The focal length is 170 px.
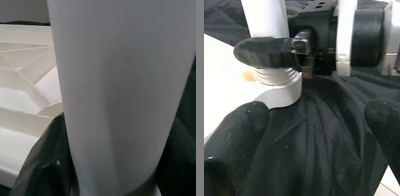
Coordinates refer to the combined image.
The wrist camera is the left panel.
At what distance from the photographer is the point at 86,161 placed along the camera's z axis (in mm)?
58

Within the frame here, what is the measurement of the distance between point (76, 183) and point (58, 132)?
2.2cm

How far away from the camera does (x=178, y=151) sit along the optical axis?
56mm

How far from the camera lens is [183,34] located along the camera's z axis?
4.8 cm

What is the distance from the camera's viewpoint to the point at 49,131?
64 mm

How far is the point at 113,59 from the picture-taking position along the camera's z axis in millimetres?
51

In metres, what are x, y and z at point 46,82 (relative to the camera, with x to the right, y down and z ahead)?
(-0.080, -0.024, 0.253)

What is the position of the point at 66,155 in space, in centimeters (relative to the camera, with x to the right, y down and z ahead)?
(-1.1, 2.0, 5.8)

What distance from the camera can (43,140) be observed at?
61 mm

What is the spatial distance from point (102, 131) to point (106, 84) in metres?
0.015

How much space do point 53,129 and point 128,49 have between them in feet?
0.133

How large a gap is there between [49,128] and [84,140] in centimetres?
1.9

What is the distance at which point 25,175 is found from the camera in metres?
0.054

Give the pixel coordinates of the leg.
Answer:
[128,90]

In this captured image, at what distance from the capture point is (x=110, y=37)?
0.157 ft
